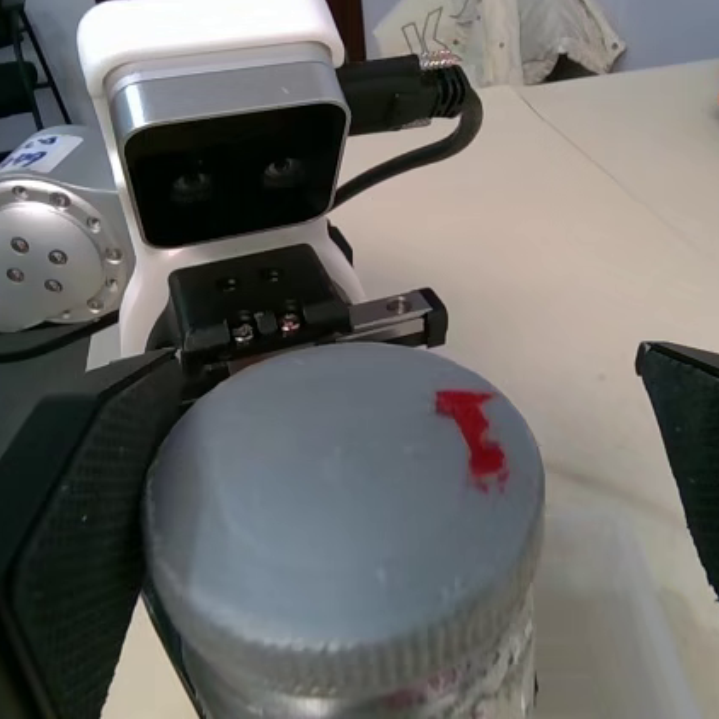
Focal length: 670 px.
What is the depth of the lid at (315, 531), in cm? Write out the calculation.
Real size: about 4.5 cm
Opposite edges: (145, 531), (542, 531)
Apparent size = 542 - 145 = 397 px
Distance from the camera = focal length * real size / apparent size = 670 * 4.5 / 397 = 7.6 cm
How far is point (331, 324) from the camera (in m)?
0.143
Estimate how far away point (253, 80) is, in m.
0.116
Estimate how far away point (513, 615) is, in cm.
7.5
